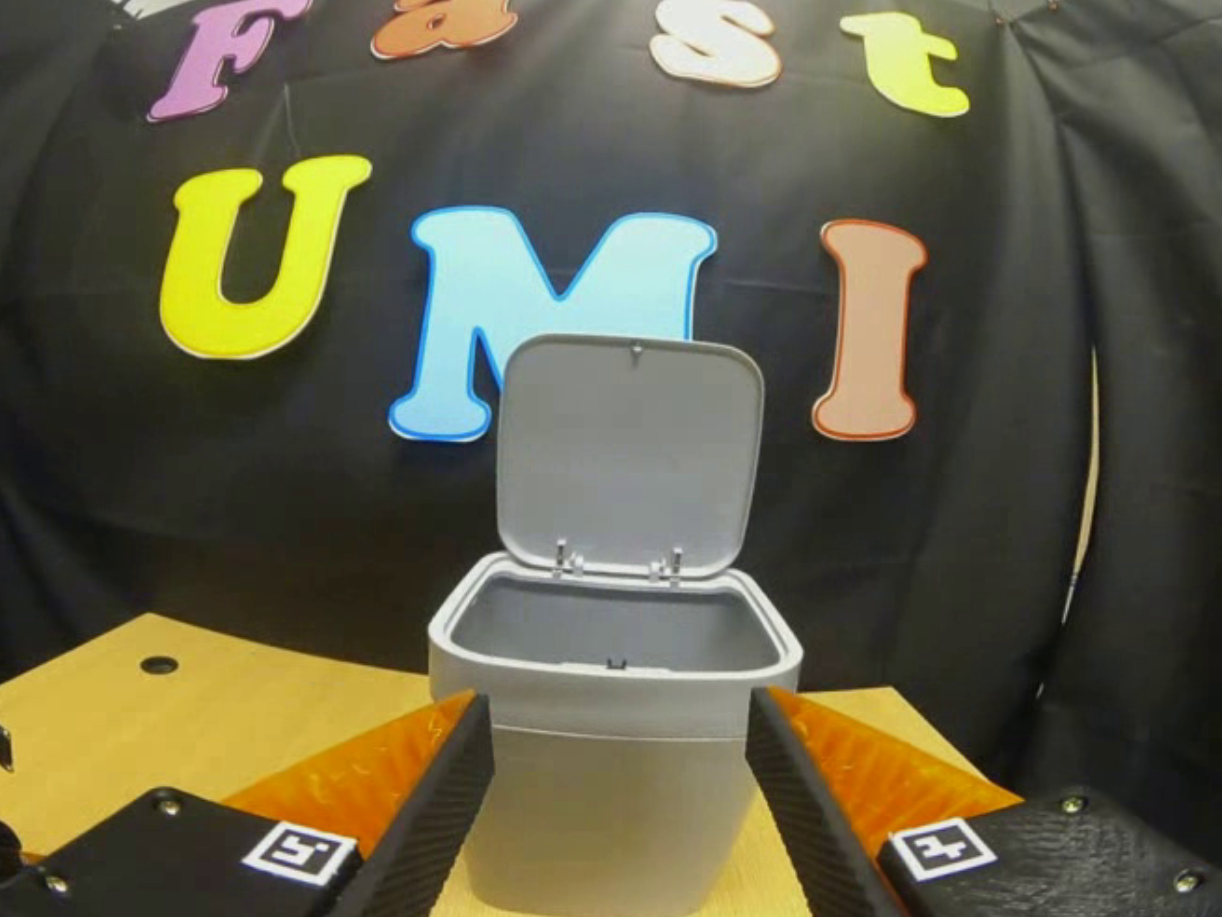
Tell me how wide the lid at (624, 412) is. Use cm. Approx. 18.9 centimetres.
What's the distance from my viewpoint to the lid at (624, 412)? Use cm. Approx. 42.2 centimetres.
